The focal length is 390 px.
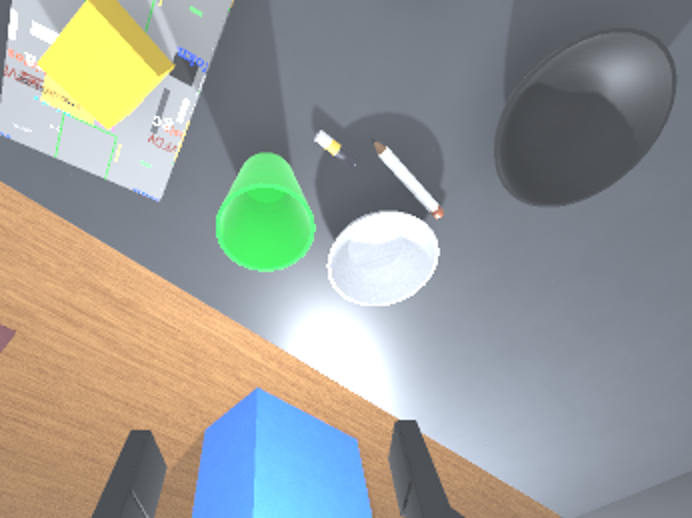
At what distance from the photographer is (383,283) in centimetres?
44.1

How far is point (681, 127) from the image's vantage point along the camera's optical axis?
1.366 ft

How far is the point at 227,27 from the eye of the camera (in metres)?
0.298

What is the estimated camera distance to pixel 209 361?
4.614ft

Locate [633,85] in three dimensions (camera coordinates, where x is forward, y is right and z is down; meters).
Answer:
(0.363, 0.232, -0.143)

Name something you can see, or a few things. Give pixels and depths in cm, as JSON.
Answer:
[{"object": "battery", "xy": [335, 149], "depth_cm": 35.5}, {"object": "pencil", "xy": [409, 179], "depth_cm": 38.4}, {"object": "block", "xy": [105, 61], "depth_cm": 23.7}, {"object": "cup", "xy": [265, 217], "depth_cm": 35.7}, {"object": "bowl", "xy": [383, 259], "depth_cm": 43.7}]

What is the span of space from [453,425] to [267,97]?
56.0cm

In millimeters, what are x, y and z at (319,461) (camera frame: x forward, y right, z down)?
(1512, -116, 803)

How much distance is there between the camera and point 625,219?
46.6cm

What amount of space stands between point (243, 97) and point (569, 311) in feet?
1.530

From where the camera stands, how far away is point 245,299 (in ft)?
1.445

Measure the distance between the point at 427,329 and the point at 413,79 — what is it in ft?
0.976

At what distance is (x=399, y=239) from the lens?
0.426 metres

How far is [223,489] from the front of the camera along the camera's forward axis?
1.296 meters
